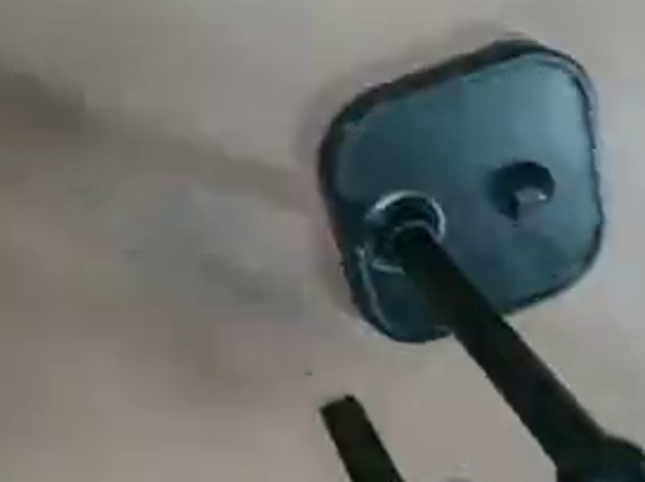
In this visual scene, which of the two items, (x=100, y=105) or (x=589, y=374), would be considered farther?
(x=589, y=374)

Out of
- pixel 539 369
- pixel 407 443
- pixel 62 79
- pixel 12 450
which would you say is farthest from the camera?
pixel 407 443

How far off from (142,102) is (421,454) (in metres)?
0.248

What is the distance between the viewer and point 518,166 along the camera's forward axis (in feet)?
1.379

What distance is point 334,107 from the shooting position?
1.317 feet

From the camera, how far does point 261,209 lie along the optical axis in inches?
16.12

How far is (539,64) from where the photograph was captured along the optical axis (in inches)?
15.90

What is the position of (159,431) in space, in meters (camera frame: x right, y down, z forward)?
(-0.080, 0.093, 0.439)

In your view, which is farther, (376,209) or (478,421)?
(478,421)

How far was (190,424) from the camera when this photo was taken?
444 millimetres

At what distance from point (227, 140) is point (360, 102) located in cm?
5.8

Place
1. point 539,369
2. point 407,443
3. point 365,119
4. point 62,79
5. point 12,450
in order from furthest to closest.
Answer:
point 407,443
point 12,450
point 365,119
point 62,79
point 539,369

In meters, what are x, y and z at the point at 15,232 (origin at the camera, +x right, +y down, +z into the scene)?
(-0.130, -0.004, 0.375)

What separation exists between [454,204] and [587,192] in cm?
6.2

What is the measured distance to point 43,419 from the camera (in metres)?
0.416

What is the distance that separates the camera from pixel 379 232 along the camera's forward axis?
0.412 m

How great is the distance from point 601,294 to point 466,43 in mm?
160

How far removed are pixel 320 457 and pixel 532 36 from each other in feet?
0.749

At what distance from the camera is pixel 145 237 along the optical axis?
1.300 ft

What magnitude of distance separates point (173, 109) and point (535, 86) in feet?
0.502

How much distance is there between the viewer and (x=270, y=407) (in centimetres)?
45.5

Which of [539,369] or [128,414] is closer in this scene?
[539,369]

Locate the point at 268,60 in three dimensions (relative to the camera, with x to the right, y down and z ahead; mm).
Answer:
(-23, -75, 383)
